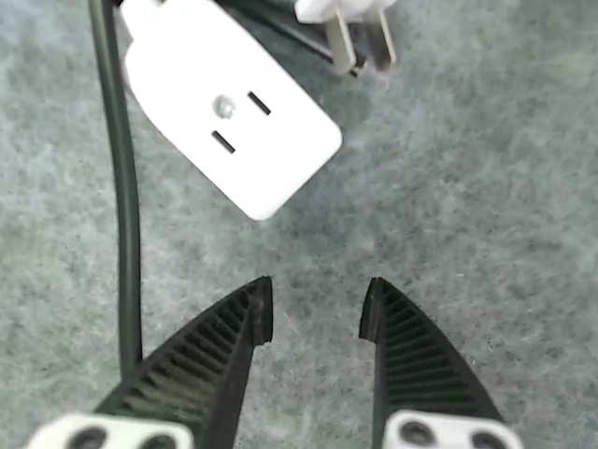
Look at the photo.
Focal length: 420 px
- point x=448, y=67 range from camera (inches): 4.6
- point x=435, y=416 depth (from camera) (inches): 3.0
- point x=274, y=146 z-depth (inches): 3.9
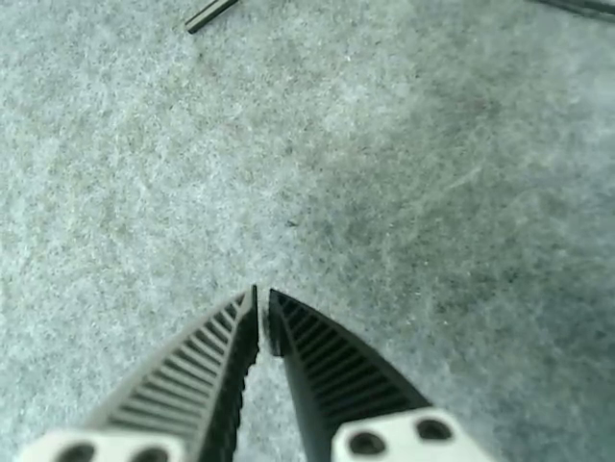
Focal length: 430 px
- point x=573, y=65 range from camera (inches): 5.4
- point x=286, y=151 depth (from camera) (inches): 6.7
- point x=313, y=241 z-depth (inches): 6.4
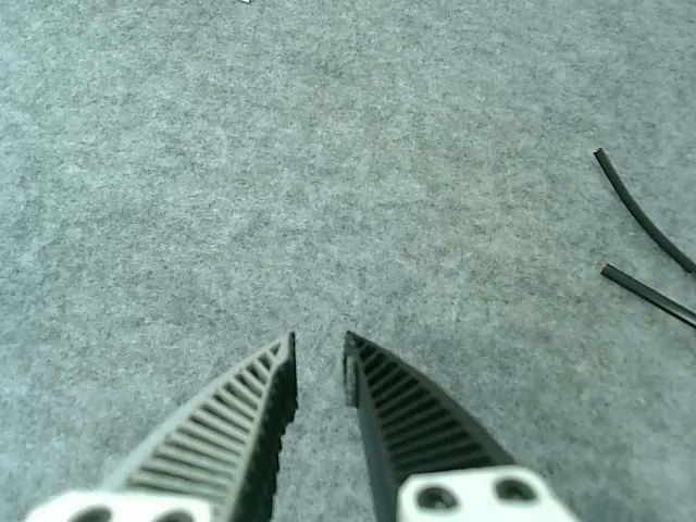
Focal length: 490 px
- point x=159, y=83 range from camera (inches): 10.0
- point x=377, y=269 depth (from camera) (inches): 8.5
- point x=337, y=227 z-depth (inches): 8.8
